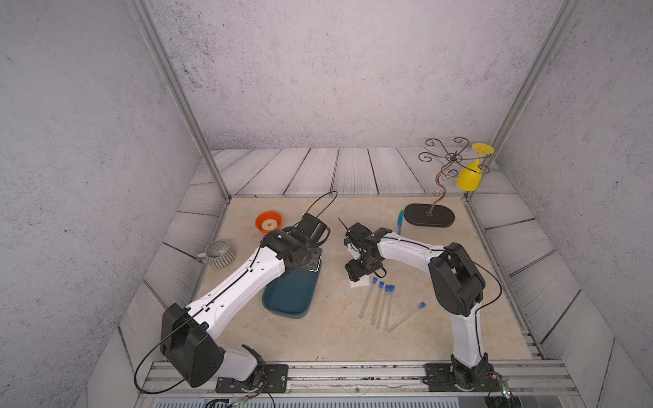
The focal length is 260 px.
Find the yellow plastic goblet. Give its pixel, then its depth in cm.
(468, 178), 98.8 cm
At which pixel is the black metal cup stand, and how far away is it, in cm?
(452, 160), 91.9 cm
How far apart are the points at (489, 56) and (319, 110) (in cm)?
58.1
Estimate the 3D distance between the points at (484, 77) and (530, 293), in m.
0.766
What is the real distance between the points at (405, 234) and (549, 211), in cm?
48.0
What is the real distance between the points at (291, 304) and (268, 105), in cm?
72.1
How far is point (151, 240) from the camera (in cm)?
76.1
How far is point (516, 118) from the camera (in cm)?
94.5
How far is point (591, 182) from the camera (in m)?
0.675
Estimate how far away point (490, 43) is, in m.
0.795
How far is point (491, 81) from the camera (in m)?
0.881
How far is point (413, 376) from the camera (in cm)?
75.9
